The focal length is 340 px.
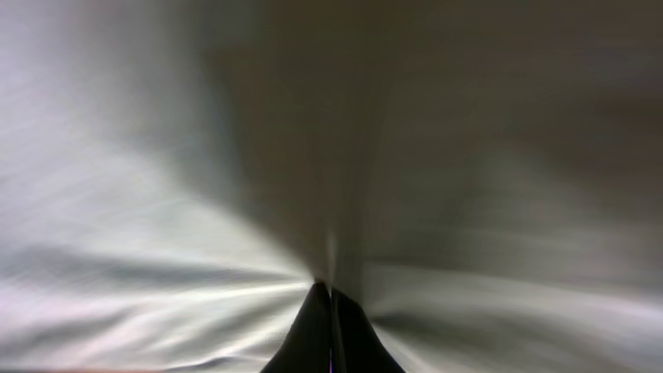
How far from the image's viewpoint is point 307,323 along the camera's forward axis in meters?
0.07

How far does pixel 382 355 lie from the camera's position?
0.06 meters
